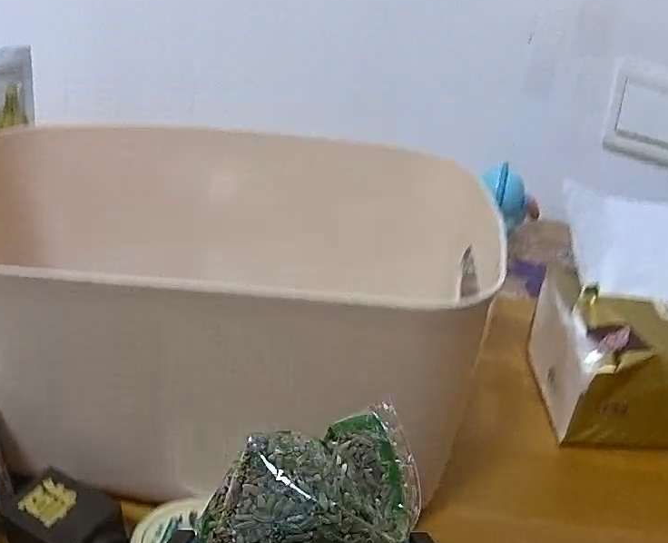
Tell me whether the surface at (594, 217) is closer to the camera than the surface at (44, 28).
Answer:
yes
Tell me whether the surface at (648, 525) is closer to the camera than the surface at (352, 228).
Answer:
yes
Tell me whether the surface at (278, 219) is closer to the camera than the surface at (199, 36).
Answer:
yes
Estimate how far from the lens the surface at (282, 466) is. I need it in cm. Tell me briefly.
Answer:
It's 13.4cm away.
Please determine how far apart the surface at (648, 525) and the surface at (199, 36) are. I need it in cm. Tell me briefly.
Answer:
It comes to 58.8cm.
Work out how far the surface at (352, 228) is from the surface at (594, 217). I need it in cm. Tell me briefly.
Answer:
approx 14.8cm
